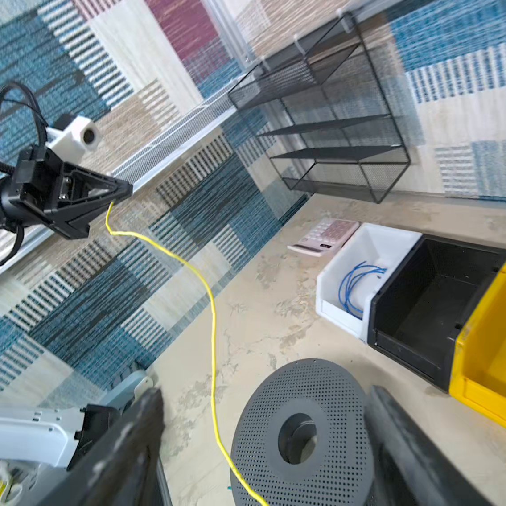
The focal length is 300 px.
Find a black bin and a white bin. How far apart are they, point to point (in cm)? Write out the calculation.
Black bin: pixel (425, 302), depth ≈ 48.0 cm
White bin: pixel (381, 244), depth ≈ 57.1 cm
Difference in the image plane ≈ 9.0 cm
Depth difference = 57.1 - 48.0 = 9.1 cm
Distance = √(difference in the image plane² + depth difference²) = √(9.0² + 9.1²) = 12.8 cm
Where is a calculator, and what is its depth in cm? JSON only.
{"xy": [330, 233], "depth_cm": 72.1}
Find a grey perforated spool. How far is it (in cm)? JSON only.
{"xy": [310, 388], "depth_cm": 41.3}
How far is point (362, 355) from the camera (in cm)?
48.1
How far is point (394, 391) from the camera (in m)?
0.416
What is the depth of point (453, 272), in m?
0.478
